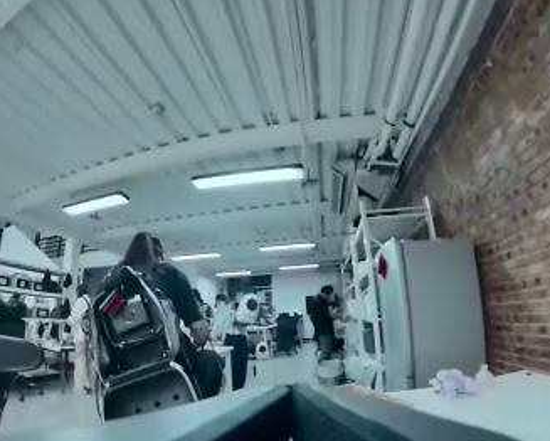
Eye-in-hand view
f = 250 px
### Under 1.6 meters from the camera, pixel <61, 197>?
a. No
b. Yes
a

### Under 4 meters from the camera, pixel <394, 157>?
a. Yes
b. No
a

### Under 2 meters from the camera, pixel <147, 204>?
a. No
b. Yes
a

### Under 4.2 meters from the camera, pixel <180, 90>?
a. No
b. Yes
b

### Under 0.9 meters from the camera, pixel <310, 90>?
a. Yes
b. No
b

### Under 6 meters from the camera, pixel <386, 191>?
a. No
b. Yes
b

